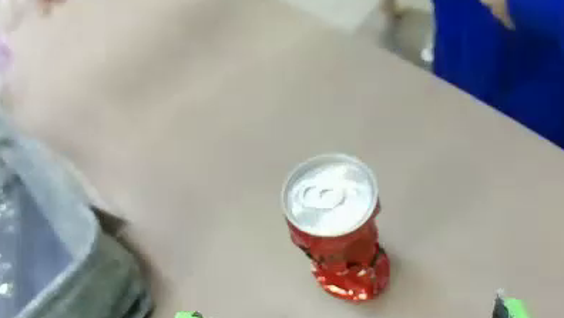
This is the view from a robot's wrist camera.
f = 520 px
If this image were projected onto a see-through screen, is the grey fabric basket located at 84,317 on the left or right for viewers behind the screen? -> right
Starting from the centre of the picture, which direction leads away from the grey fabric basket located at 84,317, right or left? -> right
